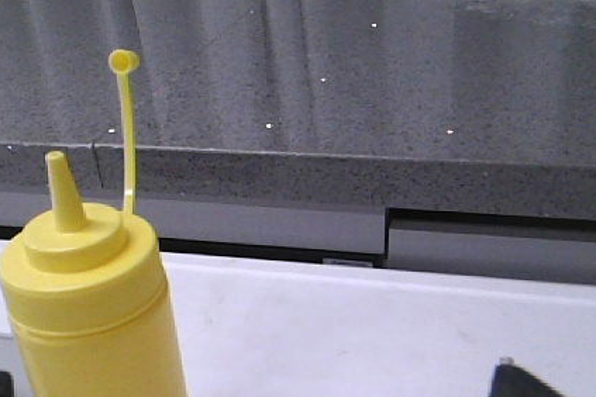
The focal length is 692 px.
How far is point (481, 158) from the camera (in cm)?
46.6
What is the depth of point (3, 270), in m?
0.255
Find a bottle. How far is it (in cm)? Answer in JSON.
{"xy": [108, 391], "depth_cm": 26.8}
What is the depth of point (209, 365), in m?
0.451
